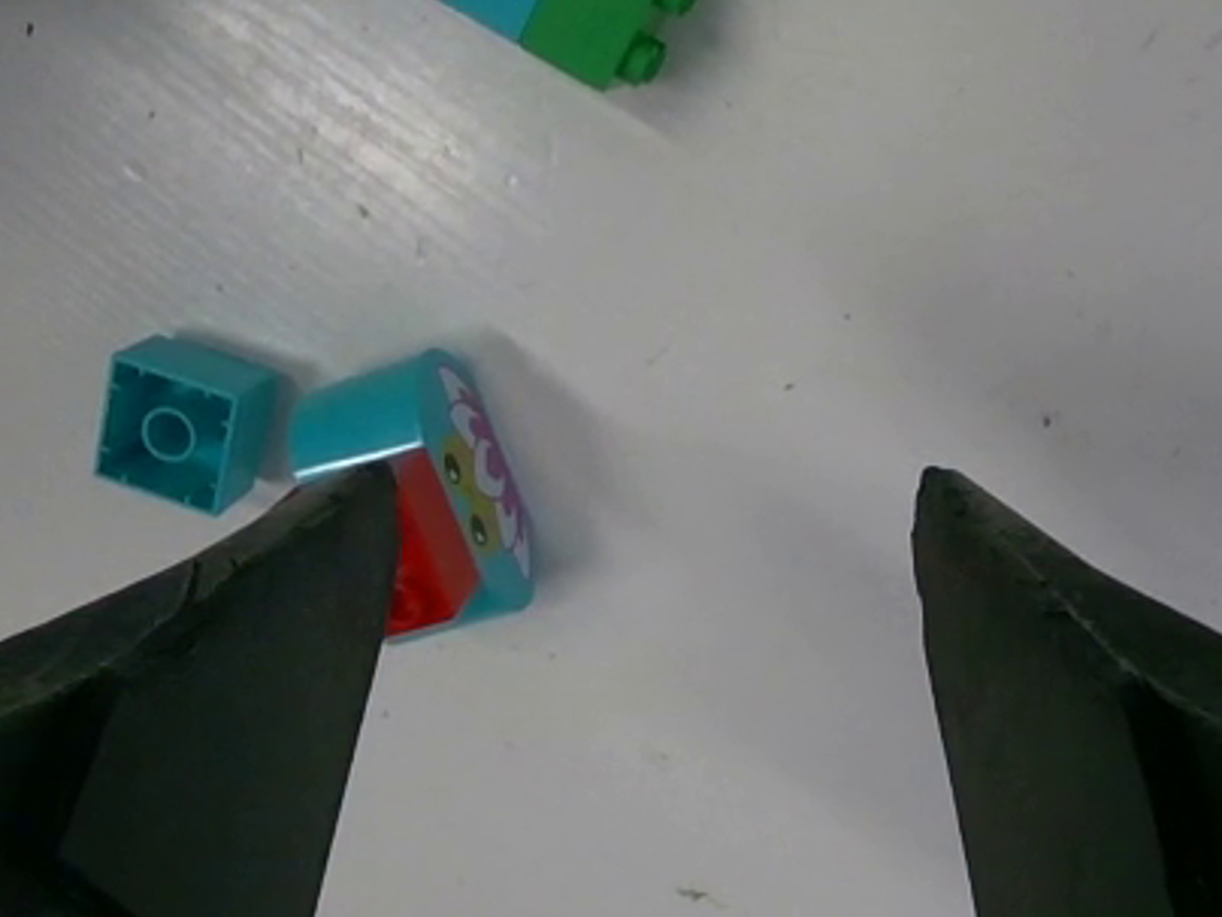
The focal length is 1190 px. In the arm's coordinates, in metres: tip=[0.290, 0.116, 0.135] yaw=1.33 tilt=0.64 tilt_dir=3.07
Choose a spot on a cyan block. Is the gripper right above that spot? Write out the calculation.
Cyan block: at (189, 410)
Where the gripper would land: (743, 294)
Error right in the picture ≈ -0.125 m
Error up in the picture ≈ -0.026 m
Picture right, in the arm's axes = (cos(yaw), sin(yaw)) = (cos(1.33), sin(1.33)) = (0.238, 0.971)
Picture up, in the arm's axes = (-sin(yaw), cos(yaw)) = (-0.971, 0.238)
Move = error right × picture right + error up × picture up = -0.125 × (0.238, 0.971) + (-0.026) × (-0.971, 0.238) = (-0.005, -0.128) m
Target = tip + move = (0.290, 0.116) + (-0.005, -0.128) = (0.285, -0.012) m
Distance to move = √((-0.005)² + (-0.128)²) = 0.128 m
Lined up (within 0.02 m)? 0.128 ≥ 0.02, so no
